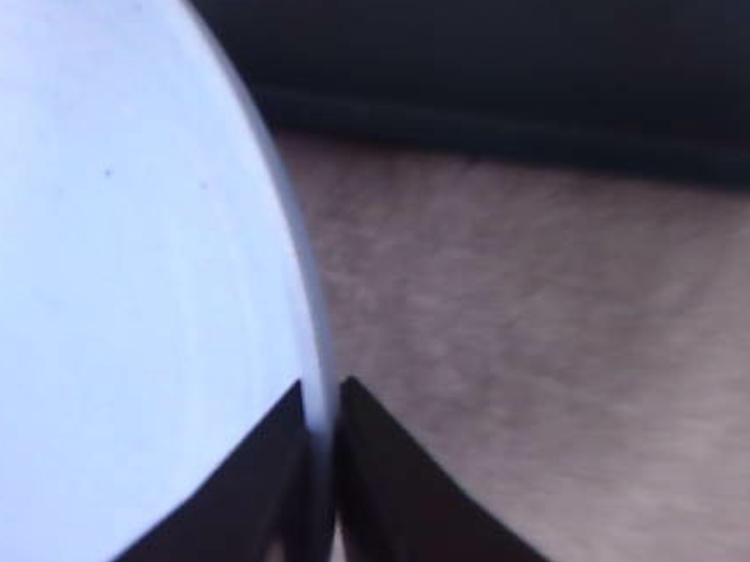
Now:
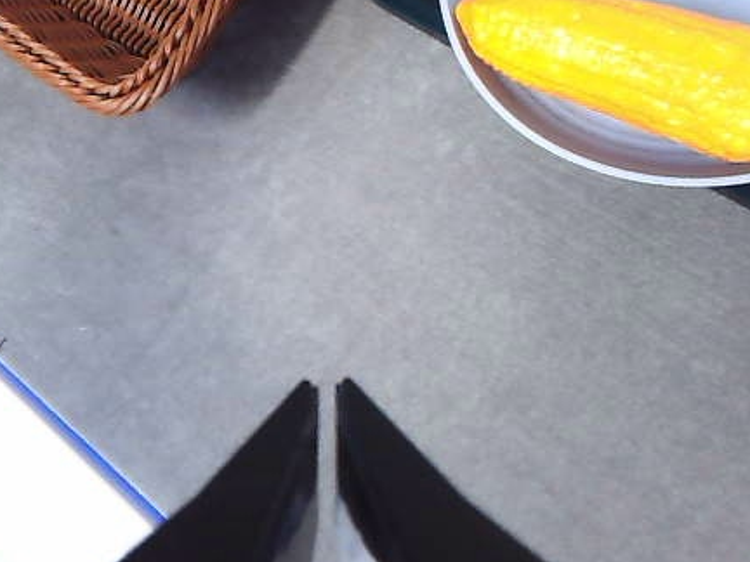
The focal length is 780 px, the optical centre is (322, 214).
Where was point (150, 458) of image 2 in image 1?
out of view
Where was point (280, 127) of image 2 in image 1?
hidden
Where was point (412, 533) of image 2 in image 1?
on the gripper
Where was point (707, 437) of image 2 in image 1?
[669, 505]
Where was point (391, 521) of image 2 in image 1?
on the gripper
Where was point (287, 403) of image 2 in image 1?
on the gripper
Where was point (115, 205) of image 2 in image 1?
out of view
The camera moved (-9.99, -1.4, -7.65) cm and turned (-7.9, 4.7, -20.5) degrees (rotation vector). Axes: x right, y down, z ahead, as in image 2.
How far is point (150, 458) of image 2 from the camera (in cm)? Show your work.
Same point in image 1: out of view, so can't triangulate
Depth ≈ 37.1 cm
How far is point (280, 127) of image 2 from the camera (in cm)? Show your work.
Same point in image 1: hidden, so can't triangulate
Depth ≈ 38.2 cm
